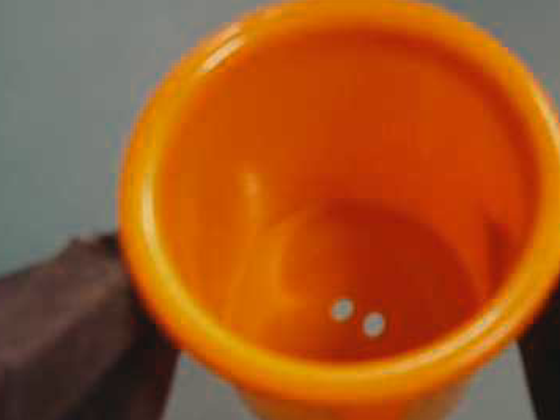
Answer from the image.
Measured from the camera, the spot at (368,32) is 13 cm away.
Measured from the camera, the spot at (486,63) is 12 cm away.
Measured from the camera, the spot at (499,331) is 10 cm away.
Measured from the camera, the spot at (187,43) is 24 cm away.
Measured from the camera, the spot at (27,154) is 23 cm away.
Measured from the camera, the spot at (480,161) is 13 cm away.
